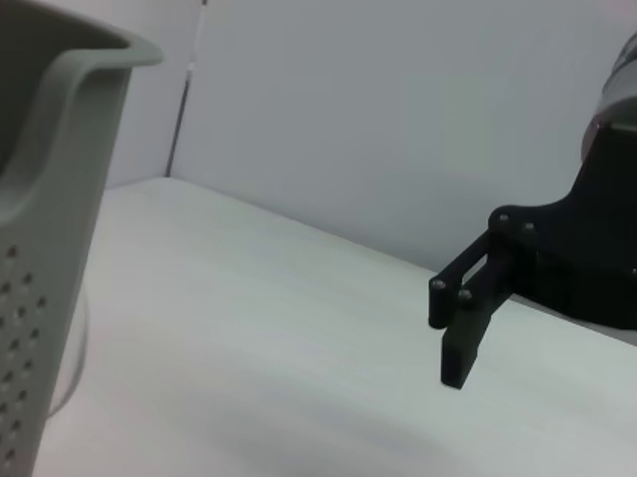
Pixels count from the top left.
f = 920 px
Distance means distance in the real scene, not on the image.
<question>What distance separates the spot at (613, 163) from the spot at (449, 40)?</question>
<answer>0.467 meters.</answer>
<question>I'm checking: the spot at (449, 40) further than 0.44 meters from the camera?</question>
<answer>Yes.</answer>
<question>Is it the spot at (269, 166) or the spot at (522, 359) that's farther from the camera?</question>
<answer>The spot at (269, 166).</answer>
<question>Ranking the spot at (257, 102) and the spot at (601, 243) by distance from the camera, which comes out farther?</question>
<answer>The spot at (257, 102).</answer>
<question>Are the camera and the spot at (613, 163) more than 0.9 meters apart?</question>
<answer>No.</answer>
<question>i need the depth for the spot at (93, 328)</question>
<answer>0.533 meters.</answer>
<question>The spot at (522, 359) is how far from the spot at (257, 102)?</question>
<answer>0.346 meters.</answer>
